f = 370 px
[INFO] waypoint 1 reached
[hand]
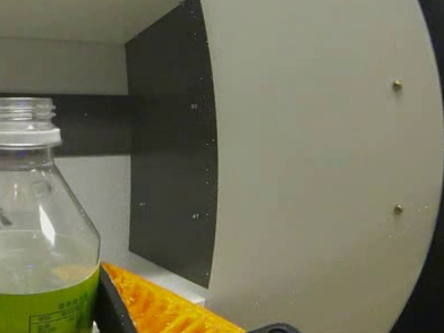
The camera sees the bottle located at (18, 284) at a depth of 9.1 cm.
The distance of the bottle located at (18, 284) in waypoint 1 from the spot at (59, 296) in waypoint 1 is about 1.4 cm.
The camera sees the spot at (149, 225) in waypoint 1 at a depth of 56.0 cm.
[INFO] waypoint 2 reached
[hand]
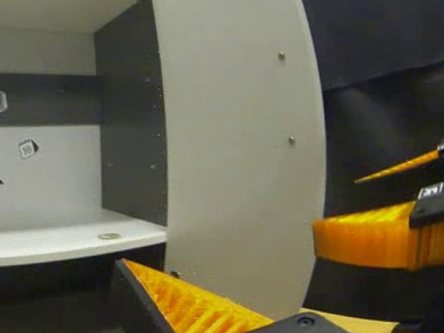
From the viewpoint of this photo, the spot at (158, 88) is 53.5 cm away.
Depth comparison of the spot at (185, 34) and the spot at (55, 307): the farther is the spot at (55, 307).
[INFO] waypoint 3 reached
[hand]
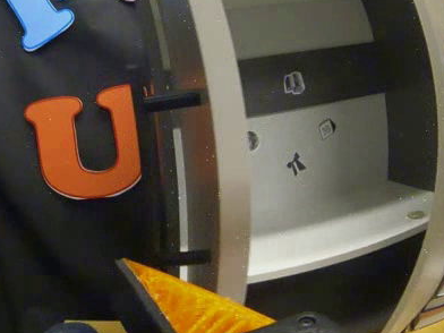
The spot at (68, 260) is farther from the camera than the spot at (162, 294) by 83.6 cm.
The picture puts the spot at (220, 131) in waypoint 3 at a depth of 15.8 cm.
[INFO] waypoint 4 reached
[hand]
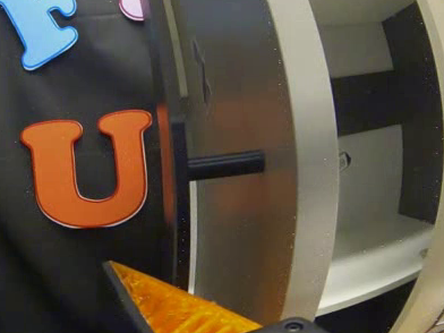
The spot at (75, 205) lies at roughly 86.7 cm from the camera.
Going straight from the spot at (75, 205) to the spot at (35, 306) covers 38.2 cm.
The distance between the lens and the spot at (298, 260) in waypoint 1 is 32.0 cm.
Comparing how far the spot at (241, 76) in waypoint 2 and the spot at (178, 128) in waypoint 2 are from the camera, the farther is the spot at (178, 128) in waypoint 2.
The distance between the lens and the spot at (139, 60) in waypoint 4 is 84.5 cm.
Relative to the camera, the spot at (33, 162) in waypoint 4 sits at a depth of 83.3 cm.
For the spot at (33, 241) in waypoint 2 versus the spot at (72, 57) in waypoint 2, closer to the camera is the spot at (33, 241) in waypoint 2.
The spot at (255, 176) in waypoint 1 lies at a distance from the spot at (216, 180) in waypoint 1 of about 6.7 cm.
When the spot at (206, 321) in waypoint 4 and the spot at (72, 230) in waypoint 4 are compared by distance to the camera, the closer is the spot at (206, 321) in waypoint 4.
